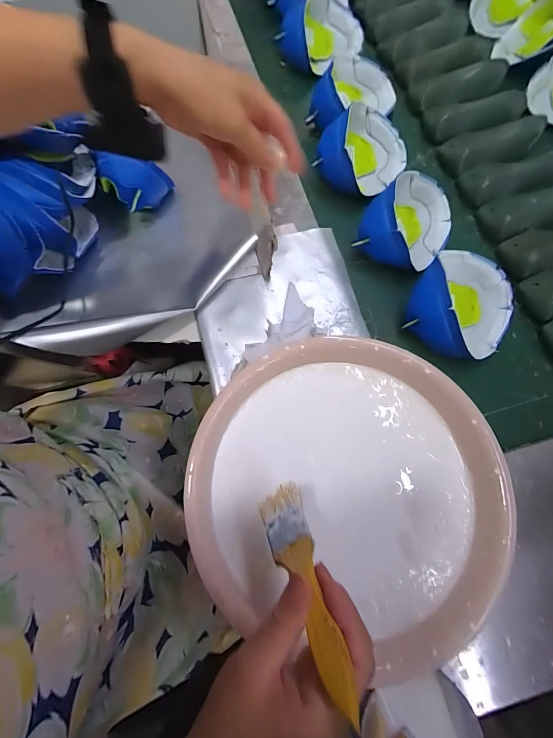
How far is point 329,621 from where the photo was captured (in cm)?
20.4

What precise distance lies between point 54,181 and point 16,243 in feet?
0.414

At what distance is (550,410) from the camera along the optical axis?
19.79 inches

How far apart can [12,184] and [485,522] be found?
68.3 centimetres

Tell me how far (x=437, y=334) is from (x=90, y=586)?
0.503 meters

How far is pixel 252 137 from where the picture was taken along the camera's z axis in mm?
296

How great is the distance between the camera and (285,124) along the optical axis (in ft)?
1.036

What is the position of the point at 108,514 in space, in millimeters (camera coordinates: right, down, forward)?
(-171, 148, 339)

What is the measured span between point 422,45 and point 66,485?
1.068m

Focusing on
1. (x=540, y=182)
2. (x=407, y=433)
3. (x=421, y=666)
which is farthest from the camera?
(x=540, y=182)

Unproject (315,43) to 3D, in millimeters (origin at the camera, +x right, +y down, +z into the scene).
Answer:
(87, -734, 753)

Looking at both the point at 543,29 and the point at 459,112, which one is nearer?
the point at 459,112

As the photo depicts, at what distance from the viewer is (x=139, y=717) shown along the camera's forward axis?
355 mm

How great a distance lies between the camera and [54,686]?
0.719 feet

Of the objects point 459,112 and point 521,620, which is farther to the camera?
point 459,112

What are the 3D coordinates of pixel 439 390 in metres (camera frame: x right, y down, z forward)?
(0.178, 0.023, 0.363)

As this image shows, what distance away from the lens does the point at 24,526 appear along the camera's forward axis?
23.2 cm

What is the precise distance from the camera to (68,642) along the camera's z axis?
0.239 meters

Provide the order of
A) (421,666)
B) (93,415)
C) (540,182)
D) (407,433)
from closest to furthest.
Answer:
(421,666) → (407,433) → (93,415) → (540,182)

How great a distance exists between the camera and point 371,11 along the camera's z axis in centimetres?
80.7

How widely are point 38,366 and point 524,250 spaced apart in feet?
2.561

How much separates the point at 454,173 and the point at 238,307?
0.524 metres

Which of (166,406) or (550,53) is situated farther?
(550,53)
